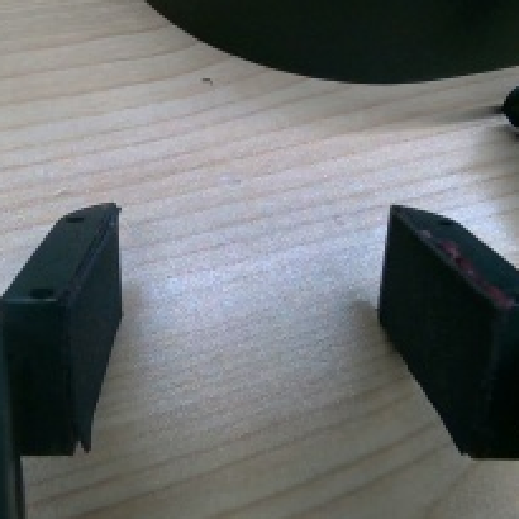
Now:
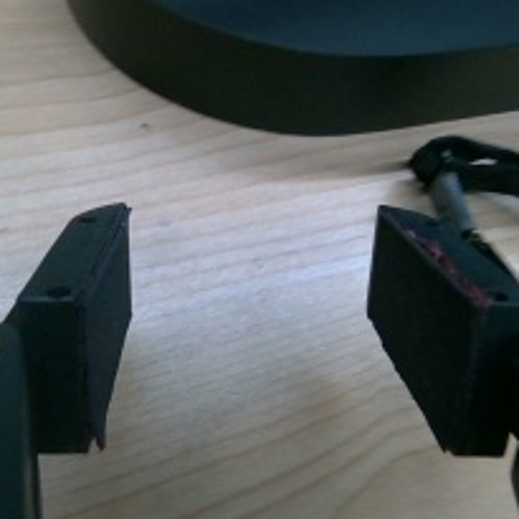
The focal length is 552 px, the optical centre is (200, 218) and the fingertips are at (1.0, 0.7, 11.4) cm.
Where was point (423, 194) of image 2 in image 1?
out of view
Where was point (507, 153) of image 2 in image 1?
out of view
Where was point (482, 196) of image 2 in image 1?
out of view
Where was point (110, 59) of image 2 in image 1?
[160, 12]
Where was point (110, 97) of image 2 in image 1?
[168, 52]
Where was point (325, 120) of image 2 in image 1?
[398, 65]
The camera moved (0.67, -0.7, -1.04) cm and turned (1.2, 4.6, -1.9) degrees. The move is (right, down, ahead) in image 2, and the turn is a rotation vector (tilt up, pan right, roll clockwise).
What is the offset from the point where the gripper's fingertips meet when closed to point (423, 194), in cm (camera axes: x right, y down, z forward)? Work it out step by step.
In image 1: out of view, so can't triangulate
Depth by eye ≈ 14.6 cm
Right of the camera = (x - centre x) × depth / focal length = (423 - 200) × 14.6 / 552 = 5.9 cm
Down from the camera = (y - centre y) × depth / focal length = (194 - 218) × 14.6 / 552 = -0.6 cm
From the fingertips = (right, down, depth) - fingertips = (5.9, -0.6, 14.6) - (1.0, 0.7, 11.4) = (4.9, -1.3, 3.2) cm
Between the fingers? no
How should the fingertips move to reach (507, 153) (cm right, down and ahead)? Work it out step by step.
In image 1: out of view, so can't triangulate
Depth by eye ≈ 13.6 cm
Right of the camera = (x - centre x) × depth / focal length = (507 - 200) × 13.6 / 552 = 7.6 cm
Down from the camera = (y - centre y) × depth / focal length = (153 - 218) × 13.6 / 552 = -1.6 cm
From the fingertips = (right, down, depth) - fingertips = (7.6, -1.6, 13.6) - (1.0, 0.7, 11.4) = (6.6, -2.3, 2.2) cm
Between the fingers? no
